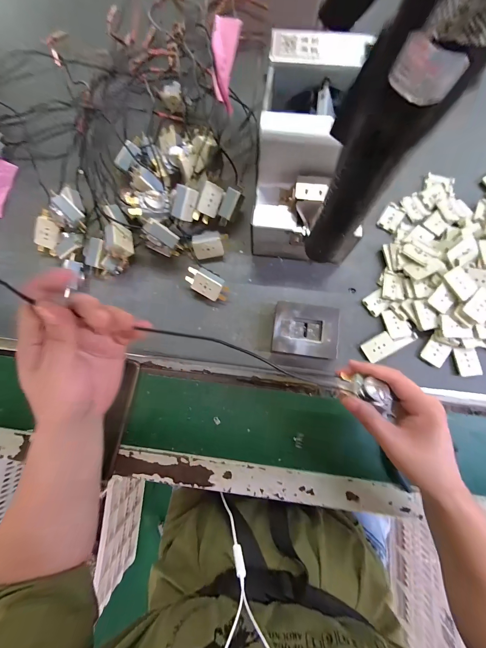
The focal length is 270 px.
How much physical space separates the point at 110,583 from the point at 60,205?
101.9 centimetres

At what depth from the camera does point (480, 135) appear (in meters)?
0.399

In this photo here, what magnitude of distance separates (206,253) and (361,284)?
21.9cm

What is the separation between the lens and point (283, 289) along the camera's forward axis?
379 mm

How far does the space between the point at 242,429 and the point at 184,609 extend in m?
0.181

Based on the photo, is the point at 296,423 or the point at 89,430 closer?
the point at 89,430

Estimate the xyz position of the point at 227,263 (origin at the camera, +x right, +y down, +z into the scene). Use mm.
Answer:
(-22, -86, 385)

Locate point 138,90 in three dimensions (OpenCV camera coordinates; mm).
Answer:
(-154, -344, 401)

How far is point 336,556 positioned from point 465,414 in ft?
0.840

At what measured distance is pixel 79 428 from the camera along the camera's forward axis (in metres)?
0.236

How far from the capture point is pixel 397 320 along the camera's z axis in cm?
35.4

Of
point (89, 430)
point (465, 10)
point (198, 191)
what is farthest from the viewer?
point (198, 191)

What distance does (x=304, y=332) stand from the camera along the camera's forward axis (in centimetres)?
35.2

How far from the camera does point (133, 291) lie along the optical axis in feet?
1.260

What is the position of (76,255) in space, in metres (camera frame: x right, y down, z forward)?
(-0.225, -0.093, 0.367)

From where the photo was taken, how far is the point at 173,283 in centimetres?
38.6

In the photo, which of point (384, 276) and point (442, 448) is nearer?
point (442, 448)

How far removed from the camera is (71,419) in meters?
0.228

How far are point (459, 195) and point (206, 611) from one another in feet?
1.912

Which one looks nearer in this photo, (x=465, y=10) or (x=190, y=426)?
(x=465, y=10)

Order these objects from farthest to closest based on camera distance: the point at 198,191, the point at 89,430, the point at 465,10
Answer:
the point at 198,191 → the point at 89,430 → the point at 465,10

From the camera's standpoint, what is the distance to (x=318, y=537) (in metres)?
0.351

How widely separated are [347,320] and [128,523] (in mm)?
978
